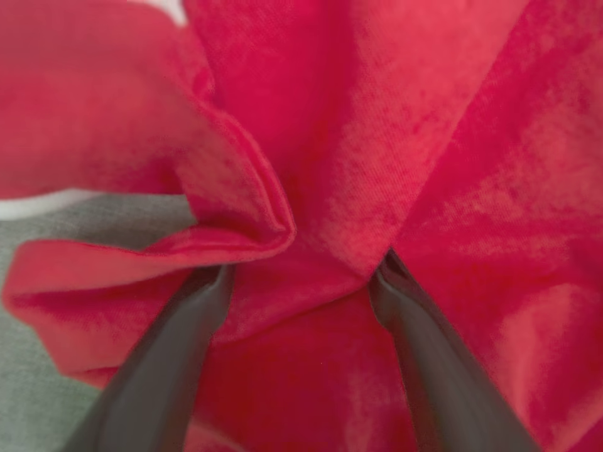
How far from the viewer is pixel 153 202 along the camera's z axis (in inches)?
3.27

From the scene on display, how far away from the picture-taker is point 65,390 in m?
0.083

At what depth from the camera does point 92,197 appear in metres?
0.079

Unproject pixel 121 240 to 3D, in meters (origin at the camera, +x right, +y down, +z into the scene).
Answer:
(-0.050, 0.004, 0.082)

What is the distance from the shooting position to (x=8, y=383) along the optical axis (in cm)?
8.0

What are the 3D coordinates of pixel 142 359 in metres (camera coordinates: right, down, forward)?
(-0.032, 0.027, 0.060)

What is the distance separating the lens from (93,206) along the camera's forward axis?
79mm

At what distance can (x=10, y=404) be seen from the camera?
8.1cm

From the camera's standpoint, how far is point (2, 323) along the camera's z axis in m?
0.077

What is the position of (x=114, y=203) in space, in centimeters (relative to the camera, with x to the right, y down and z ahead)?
(-5.1, -0.6, 8.0)

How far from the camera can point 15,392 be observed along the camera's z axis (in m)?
0.081

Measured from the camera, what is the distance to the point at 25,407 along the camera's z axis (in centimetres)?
8.2
